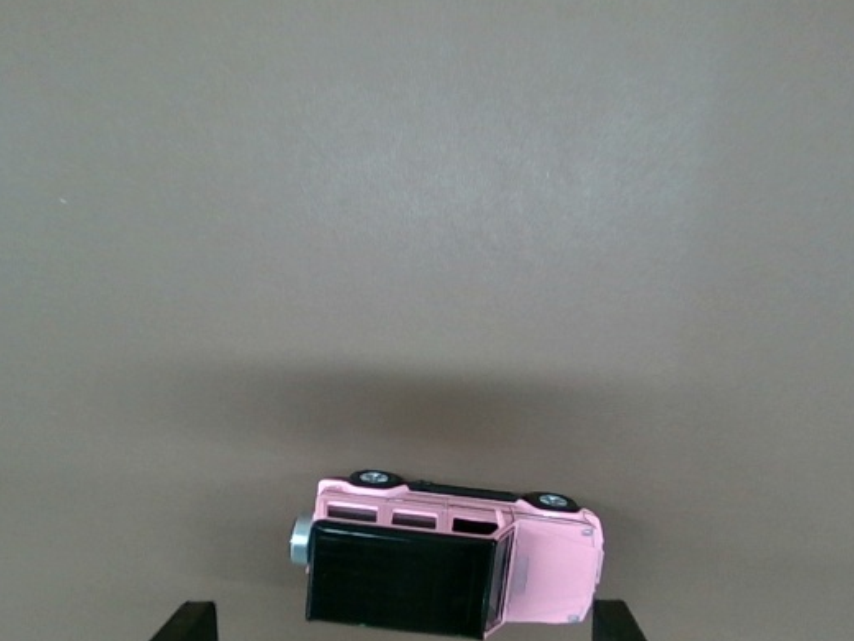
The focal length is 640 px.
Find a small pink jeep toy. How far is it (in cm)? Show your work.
Pixel: (417, 556)
Endpoints: (291, 538), (597, 575)
Span in the image = √((597 − 291)² + (575 − 538)²) = 308 px
Actual span ≈ 12.9 cm
Distance = focal length × actual span / span in the image = 640 × 12.9 / 308 = 26.8 cm
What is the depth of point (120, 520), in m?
0.29
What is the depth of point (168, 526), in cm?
29.3
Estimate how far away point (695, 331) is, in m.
0.28
